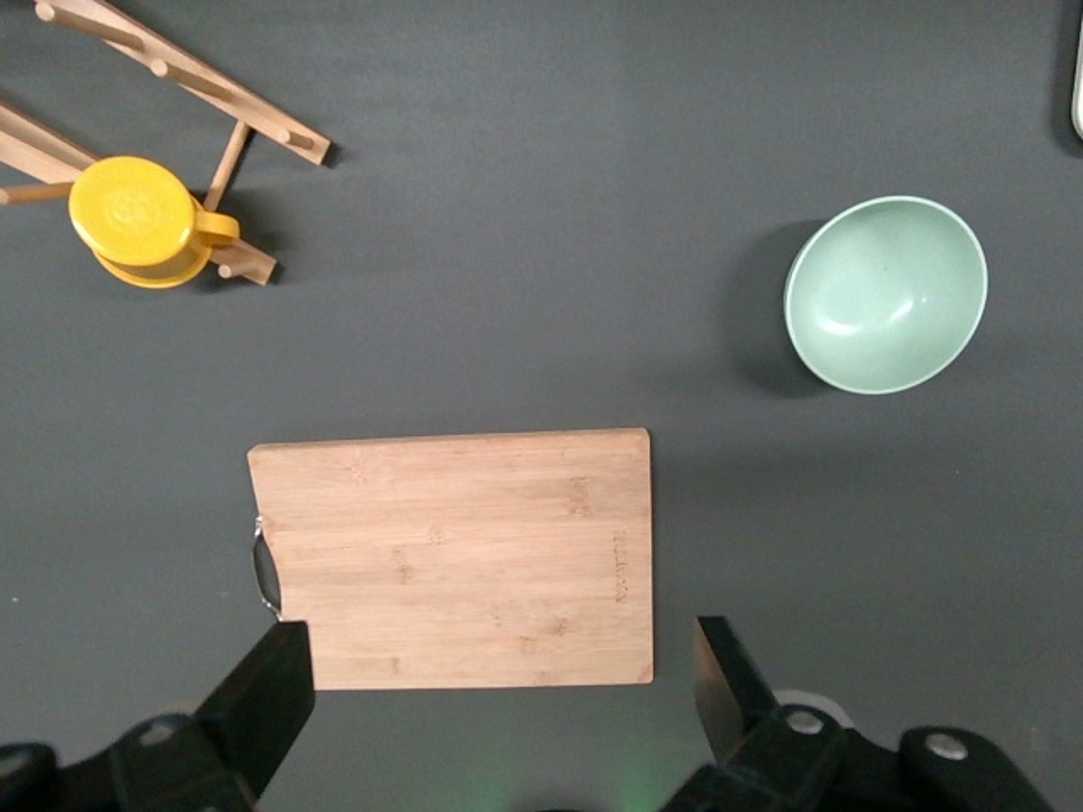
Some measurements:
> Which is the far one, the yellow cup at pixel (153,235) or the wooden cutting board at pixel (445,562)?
The wooden cutting board
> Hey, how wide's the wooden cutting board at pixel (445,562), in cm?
32.4 centimeters
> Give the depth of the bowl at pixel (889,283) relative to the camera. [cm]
48.4 centimeters
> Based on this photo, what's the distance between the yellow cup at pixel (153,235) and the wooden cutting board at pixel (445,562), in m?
0.327 meters
